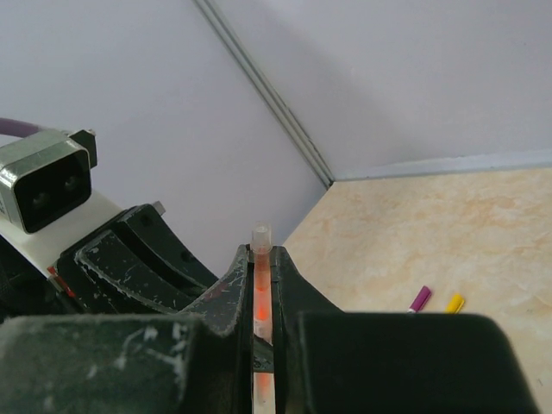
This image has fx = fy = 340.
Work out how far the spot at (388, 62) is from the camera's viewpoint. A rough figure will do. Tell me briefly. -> The camera is 628 mm from the spot at (388, 62).
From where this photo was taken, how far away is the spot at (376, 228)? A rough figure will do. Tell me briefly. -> Its depth is about 674 mm.
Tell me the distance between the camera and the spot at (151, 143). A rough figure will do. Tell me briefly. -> 748 mm from the camera.
